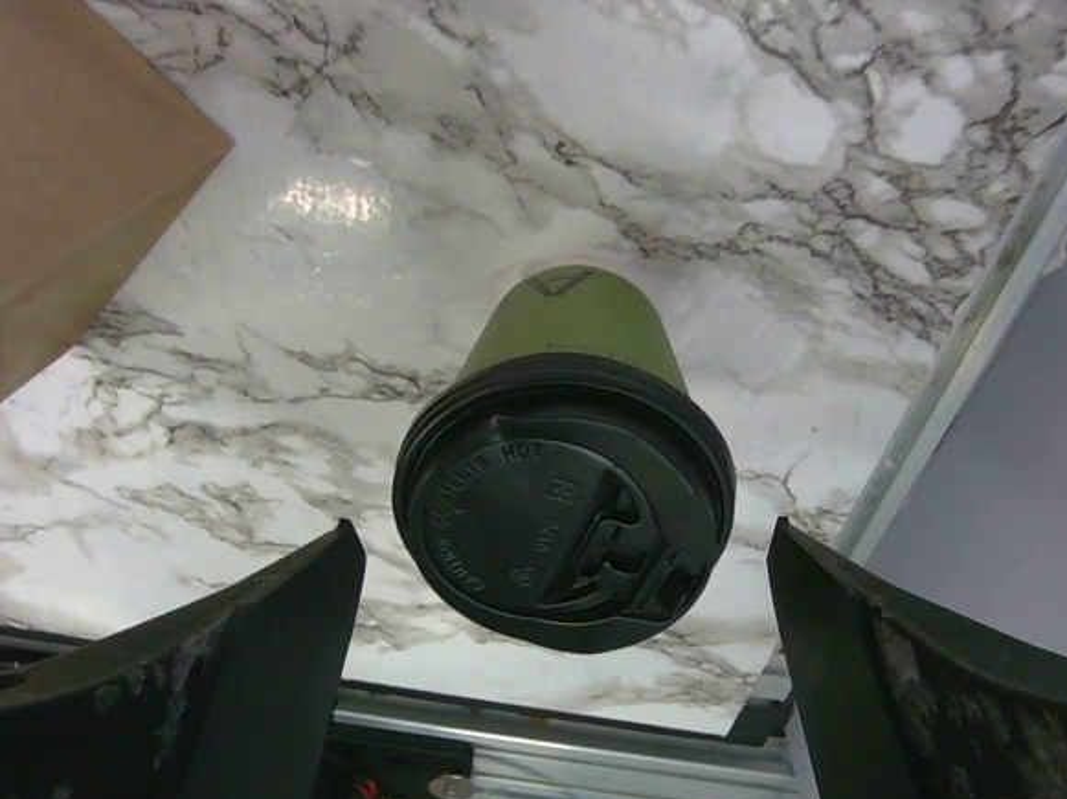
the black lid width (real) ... 3.2 inches
